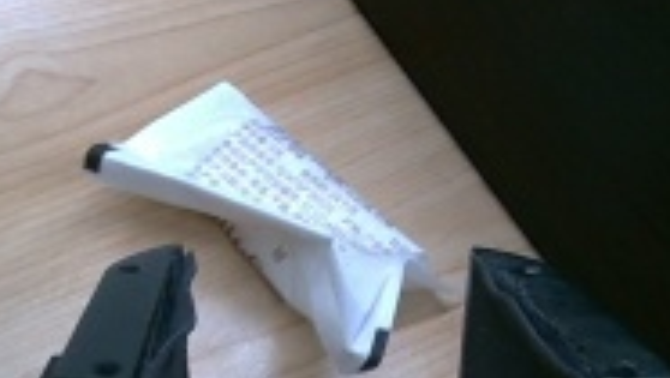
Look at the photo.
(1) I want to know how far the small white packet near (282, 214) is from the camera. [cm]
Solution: 13.4 cm
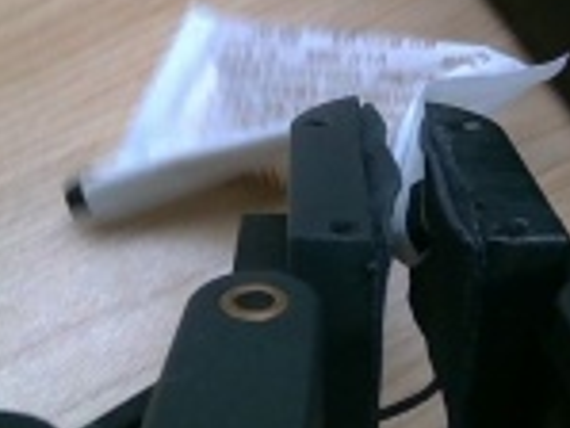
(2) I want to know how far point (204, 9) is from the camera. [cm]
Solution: 14.2 cm
